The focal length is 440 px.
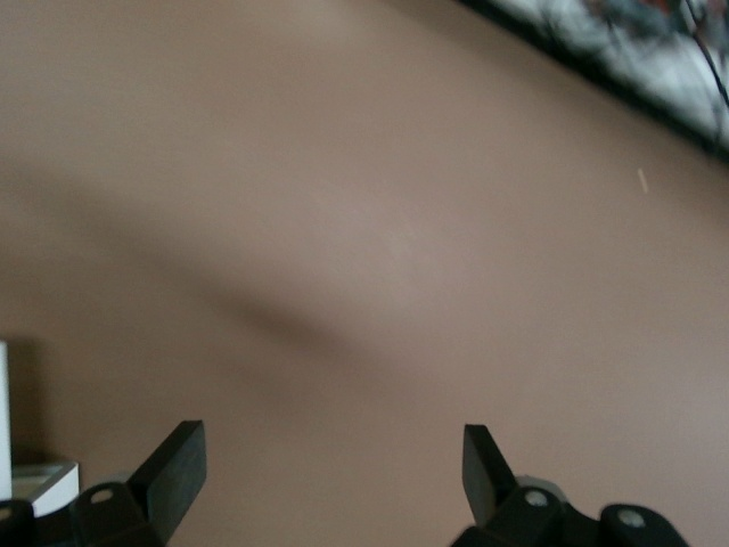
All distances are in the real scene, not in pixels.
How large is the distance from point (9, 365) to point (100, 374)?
8.7 centimetres

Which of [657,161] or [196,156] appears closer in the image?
[196,156]

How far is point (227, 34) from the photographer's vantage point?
1.456 ft

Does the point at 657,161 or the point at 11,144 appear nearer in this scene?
the point at 11,144

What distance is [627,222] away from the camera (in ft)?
1.602

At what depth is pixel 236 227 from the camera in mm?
451

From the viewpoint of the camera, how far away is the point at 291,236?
1.500 feet

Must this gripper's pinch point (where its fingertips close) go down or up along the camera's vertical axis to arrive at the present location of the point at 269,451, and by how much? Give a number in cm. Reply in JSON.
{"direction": "down", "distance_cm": 12.6}

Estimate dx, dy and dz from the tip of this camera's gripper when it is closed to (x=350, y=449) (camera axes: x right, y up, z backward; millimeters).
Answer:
(-7, -127, -306)

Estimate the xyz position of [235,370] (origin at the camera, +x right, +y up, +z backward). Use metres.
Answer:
(-0.137, -0.099, -0.457)

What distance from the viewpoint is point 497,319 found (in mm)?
480

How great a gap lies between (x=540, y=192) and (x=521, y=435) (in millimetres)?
270

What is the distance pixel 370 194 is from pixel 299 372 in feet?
0.660

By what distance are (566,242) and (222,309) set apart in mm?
376

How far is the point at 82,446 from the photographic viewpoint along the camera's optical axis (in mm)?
445

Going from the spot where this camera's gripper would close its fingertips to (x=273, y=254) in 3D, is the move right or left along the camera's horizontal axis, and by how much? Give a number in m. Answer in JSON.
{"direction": "left", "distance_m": 0.086}

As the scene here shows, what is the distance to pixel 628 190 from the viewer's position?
487mm

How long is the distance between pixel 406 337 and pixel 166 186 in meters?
0.291

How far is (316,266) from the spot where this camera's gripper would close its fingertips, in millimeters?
308

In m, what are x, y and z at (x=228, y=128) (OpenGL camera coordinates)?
(-0.141, 0.150, -0.447)

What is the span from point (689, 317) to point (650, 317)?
0.047 m

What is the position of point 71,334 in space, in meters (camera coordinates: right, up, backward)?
(-0.299, -0.060, -0.440)

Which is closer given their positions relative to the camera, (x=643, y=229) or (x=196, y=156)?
(x=196, y=156)

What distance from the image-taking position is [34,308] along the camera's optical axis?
43.6 centimetres

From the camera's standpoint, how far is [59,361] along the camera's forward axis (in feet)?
1.444
